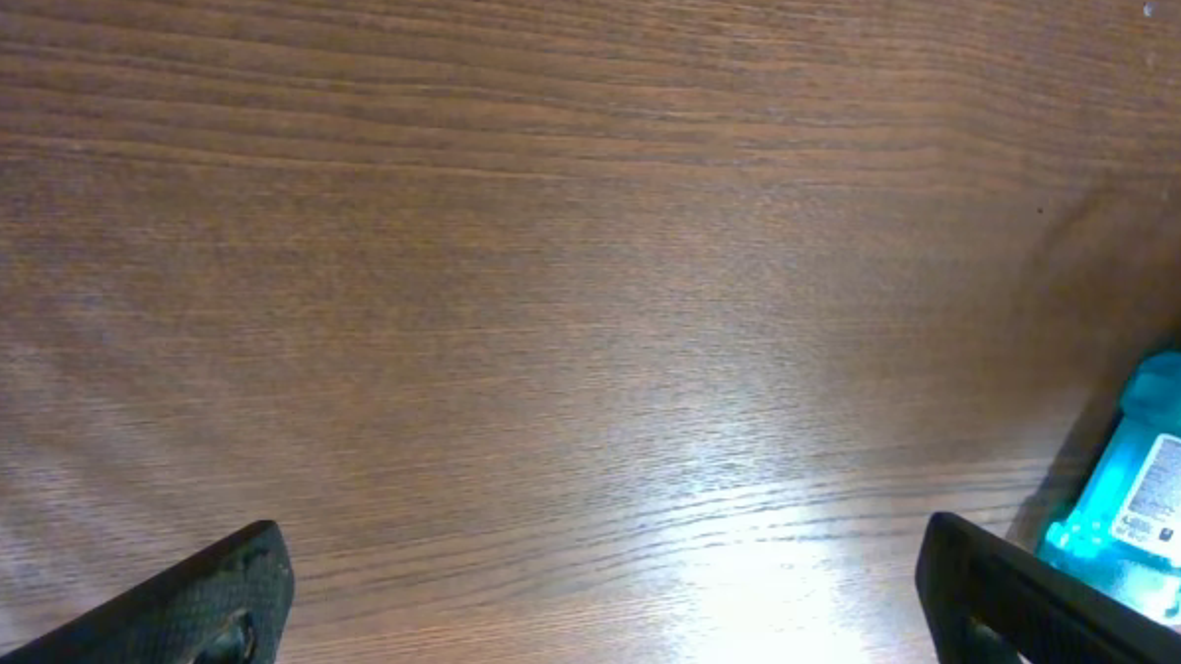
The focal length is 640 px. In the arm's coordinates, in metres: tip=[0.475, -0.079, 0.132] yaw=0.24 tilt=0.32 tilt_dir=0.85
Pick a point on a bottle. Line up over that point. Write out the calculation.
Bottle: at (1140, 534)
Going straight down, the gripper lands at: (501, 317)
Gap right in the image ≈ 0.311 m
Gap up in the image ≈ -0.127 m
Image right, in the arm's axes = (cos(yaw), sin(yaw)) = (cos(0.24), sin(0.24)) = (0.971, 0.238)
Image up, in the arm's axes = (-sin(yaw), cos(yaw)) = (-0.238, 0.971)
Move = gap right × image right + gap up × image up = 0.311 × (0.971, 0.238) + (-0.127) × (-0.238, 0.971) = (0.332, -0.049) m
New position = tip + move = (0.475, -0.079) + (0.332, -0.049) = (0.807, -0.128) m
Distance to move = √(0.332² + (-0.049)²) = 0.336 m
Lined up already (within 0.02 m)? 0.336 ≥ 0.02, so no
